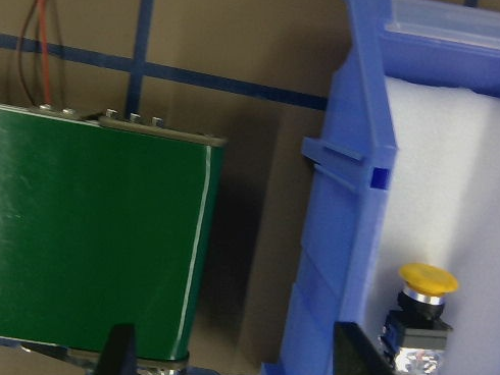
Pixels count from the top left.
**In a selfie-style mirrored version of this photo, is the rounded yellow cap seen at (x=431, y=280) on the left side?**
yes

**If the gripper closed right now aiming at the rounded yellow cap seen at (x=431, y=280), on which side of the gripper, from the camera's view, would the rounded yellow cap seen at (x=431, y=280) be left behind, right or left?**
right

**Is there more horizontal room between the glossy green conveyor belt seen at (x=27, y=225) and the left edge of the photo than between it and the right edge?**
no

